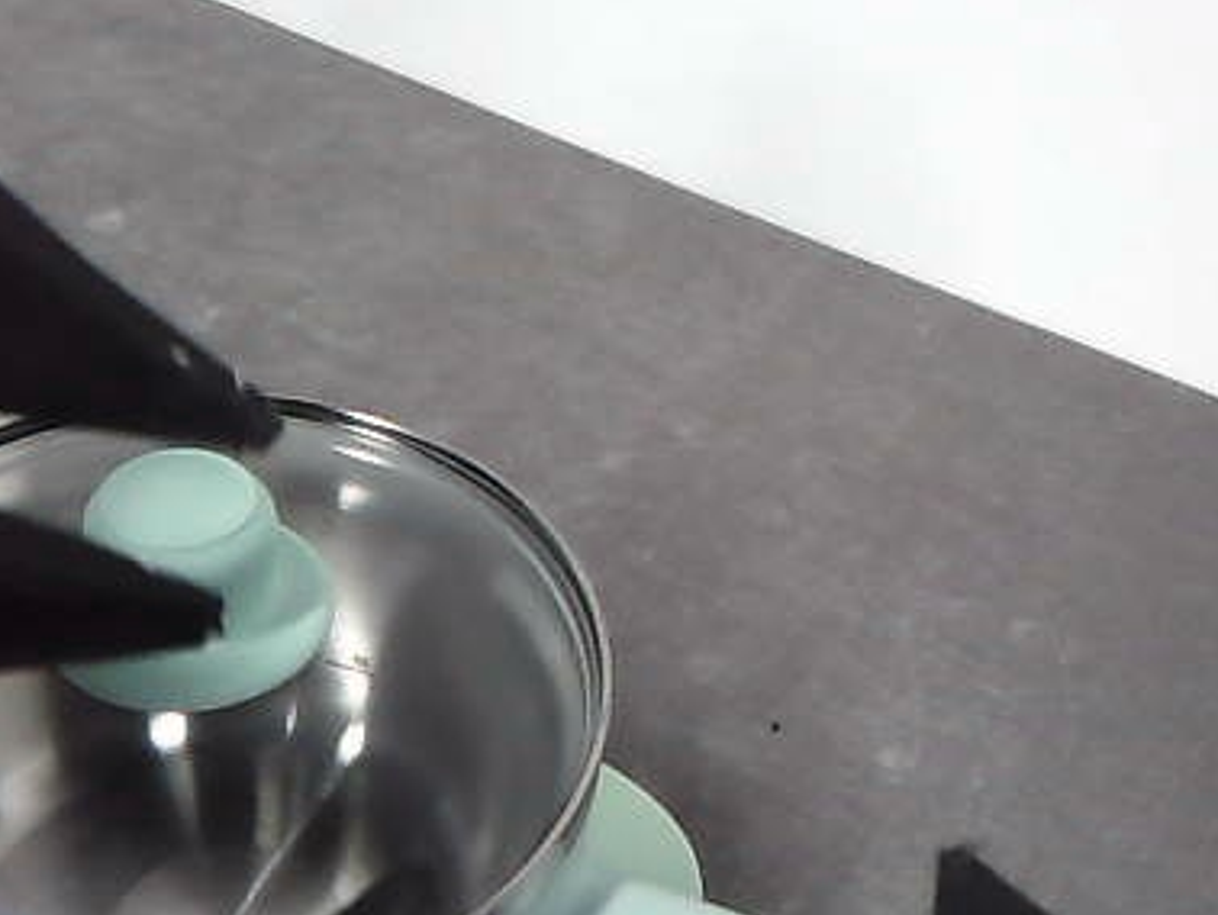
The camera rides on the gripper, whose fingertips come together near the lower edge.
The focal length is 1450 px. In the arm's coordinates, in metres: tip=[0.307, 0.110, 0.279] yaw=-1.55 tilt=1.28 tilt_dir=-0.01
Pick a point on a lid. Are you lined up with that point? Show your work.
Lid: pixel (436, 626)
Going straight down, the gripper lands: below the image
Offset right in the image ≈ -0.043 m
Offset up in the image ≈ 0.162 m
Image right, in the arm's axes = (cos(yaw), sin(yaw)) = (cos(-1.55), sin(-1.55)) = (0.021, -1.000)
Image up, in the arm's axes = (-sin(yaw), cos(yaw)) = (1.000, 0.021)
Move = offset right · image right + offset up · image up = -0.043 · (0.021, -1.000) + 0.162 · (1.000, 0.021) = (0.161, 0.046) m
Goal = tip + move = (0.307, 0.110) + (0.161, 0.046) = (0.468, 0.156) m
Length of the move = √(0.161² + 0.046²) = 0.167 m
Lined up (within 0.02 m)? 0.167 ≥ 0.02, so no
